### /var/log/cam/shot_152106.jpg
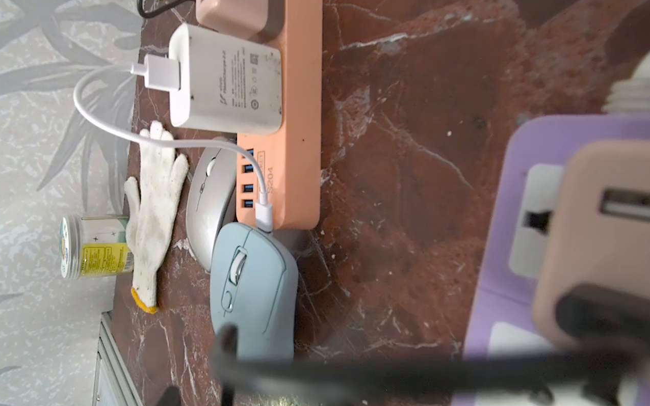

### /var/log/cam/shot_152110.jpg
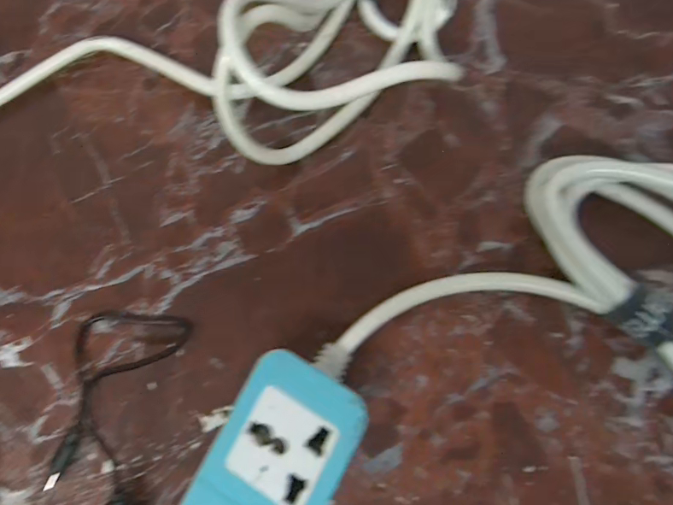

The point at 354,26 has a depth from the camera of 30.7 centimetres.
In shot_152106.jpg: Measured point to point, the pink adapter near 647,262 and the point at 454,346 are 10.9 centimetres apart.
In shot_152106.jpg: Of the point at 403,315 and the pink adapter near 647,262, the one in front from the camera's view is the pink adapter near 647,262.
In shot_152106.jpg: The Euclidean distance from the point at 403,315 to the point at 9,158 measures 52.1 centimetres.
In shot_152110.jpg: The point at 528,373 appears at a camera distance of 26.4 centimetres.
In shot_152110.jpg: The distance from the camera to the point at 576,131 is 29.0 centimetres.
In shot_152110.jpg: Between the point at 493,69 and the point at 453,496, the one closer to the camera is the point at 453,496.
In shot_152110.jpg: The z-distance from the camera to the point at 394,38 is 29.9 centimetres.
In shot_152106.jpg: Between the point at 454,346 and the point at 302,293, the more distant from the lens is the point at 302,293.
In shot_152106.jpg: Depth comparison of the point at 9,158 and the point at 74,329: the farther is the point at 74,329.
